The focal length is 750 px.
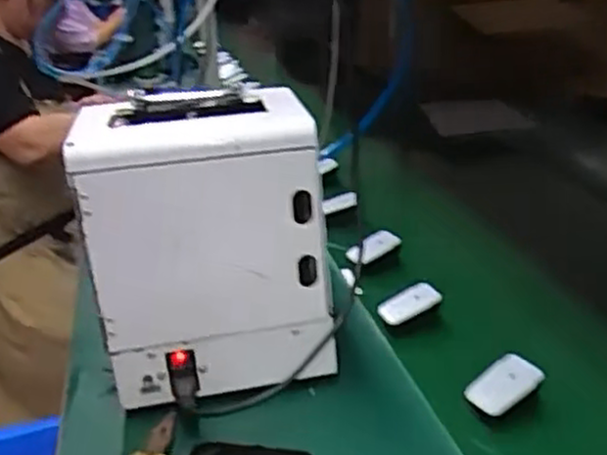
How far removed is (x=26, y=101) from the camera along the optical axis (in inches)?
57.69

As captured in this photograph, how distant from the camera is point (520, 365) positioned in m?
0.707

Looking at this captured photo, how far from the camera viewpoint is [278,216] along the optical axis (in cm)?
70.4

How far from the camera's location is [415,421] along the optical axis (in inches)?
28.94

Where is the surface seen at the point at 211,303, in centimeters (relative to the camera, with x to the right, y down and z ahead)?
(-8.7, 7.3, 72.9)

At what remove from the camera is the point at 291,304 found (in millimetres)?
737

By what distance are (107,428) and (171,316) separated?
0.186 metres

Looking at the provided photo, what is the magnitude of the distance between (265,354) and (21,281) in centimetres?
93.1

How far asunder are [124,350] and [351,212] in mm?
522

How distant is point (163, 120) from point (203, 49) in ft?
6.104

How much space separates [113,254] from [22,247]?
3.082ft

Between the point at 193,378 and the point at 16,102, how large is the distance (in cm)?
91.2

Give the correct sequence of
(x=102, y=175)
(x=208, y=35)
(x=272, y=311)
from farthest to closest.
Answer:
(x=208, y=35), (x=272, y=311), (x=102, y=175)

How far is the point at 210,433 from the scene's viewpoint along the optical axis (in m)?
0.691

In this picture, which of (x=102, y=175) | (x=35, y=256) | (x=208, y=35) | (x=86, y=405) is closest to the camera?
(x=102, y=175)

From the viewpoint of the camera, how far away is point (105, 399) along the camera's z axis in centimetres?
82.9

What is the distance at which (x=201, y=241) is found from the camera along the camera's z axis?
707 mm

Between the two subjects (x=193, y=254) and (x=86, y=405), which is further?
(x=86, y=405)

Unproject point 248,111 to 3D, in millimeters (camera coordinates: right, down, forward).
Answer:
(-52, -110, 725)

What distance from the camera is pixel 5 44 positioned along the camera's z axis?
161.5 cm

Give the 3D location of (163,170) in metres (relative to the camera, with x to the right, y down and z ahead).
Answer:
(-0.121, -0.049, 0.675)

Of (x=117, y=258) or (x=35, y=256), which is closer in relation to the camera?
(x=117, y=258)

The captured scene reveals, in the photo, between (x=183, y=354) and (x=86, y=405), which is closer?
(x=183, y=354)
